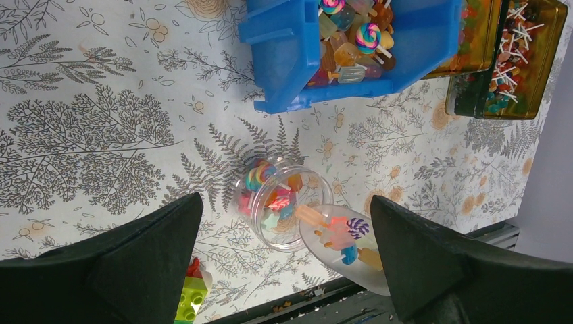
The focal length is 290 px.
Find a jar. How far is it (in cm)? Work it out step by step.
Pixel: (279, 185)
Opposite edges: (256, 235), (302, 165)
Size in the image = √((302 - 256)² + (235 - 165)²) = 84 px
Real size ≈ 8.7 cm
Distance from the camera = focal length · real size / size in the image = 290 · 8.7 / 84 = 30.0 cm
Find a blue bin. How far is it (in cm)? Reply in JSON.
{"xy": [279, 27], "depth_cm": 18.6}
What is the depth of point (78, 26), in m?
0.205
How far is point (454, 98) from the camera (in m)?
0.421
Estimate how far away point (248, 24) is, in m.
0.227
